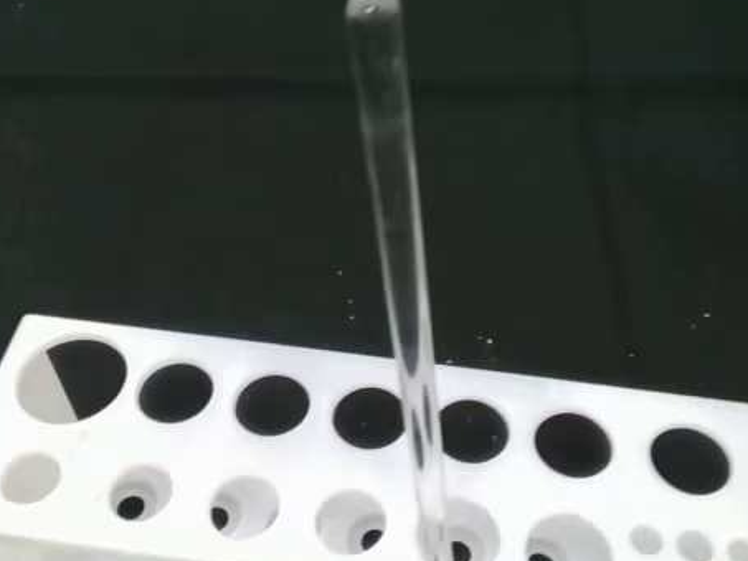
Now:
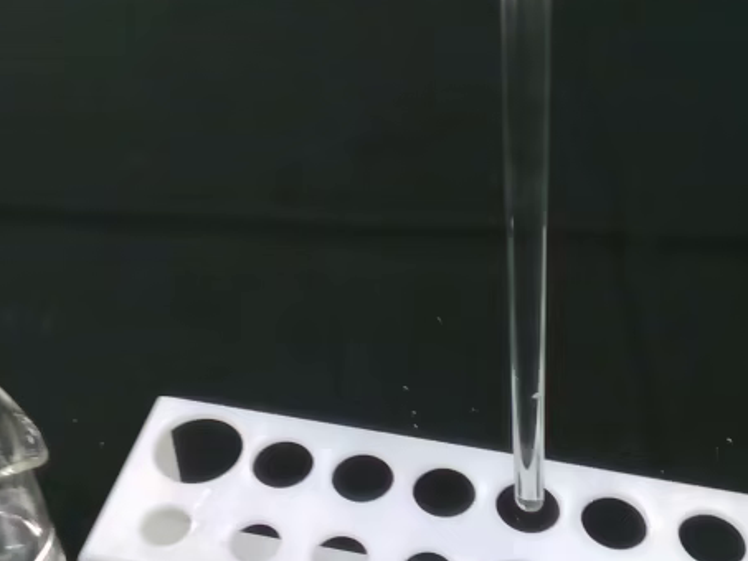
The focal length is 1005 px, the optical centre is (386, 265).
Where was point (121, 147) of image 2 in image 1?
[5, 2]
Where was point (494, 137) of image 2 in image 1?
out of view
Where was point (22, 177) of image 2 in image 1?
out of view
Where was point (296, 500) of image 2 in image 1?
[191, 437]
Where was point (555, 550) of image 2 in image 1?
[503, 481]
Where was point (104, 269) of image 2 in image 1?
out of view
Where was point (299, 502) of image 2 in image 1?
[195, 439]
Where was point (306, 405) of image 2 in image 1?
[226, 300]
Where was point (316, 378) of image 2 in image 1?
[237, 268]
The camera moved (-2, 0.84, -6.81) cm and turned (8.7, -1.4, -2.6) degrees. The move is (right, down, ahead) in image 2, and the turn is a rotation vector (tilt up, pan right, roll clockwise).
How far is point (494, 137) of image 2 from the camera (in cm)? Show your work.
Same point in image 1: out of view, so can't triangulate
Depth ≈ 65.6 cm
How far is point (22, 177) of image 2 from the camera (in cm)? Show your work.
Same point in image 1: out of view, so can't triangulate
Depth ≈ 61.8 cm
